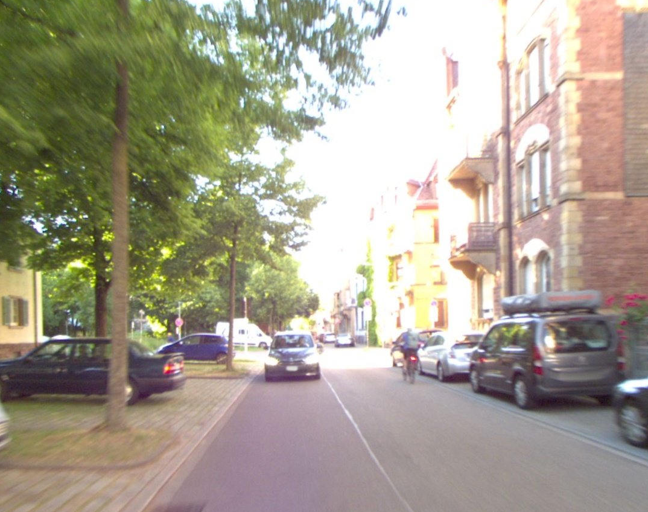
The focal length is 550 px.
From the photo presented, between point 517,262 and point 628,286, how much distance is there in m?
4.37

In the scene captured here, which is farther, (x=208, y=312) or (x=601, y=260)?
(x=208, y=312)

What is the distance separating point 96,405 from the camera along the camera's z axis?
11.6m

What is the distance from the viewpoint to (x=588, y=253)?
55.1ft

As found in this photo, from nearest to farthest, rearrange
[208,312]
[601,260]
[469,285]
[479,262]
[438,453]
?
[438,453] → [601,260] → [479,262] → [469,285] → [208,312]

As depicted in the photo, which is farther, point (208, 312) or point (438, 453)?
point (208, 312)

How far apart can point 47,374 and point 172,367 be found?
254cm

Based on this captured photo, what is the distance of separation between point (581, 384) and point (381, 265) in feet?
129

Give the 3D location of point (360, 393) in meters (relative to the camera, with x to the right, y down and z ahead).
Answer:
(0.91, 3.64, 14.07)

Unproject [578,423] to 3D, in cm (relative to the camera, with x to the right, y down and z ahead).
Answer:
(445, 298, 963)

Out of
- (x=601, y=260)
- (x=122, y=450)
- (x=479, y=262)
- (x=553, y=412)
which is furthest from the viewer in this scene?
(x=479, y=262)

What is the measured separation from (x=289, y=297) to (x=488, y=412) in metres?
43.9

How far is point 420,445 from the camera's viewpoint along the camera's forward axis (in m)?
7.78

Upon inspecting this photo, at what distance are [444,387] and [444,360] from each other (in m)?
0.79

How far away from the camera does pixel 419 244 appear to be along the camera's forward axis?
45.5 meters

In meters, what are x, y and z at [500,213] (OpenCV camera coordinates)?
(6.56, -1.44, 21.68)

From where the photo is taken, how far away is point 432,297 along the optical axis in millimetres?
45061

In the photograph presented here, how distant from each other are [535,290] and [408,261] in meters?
26.6

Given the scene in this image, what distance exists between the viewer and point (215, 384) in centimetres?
1686

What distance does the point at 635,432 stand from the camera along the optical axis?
23.1 feet

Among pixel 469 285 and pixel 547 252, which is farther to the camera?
pixel 469 285

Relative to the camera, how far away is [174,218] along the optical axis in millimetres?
13181

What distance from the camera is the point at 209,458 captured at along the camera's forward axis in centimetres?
702
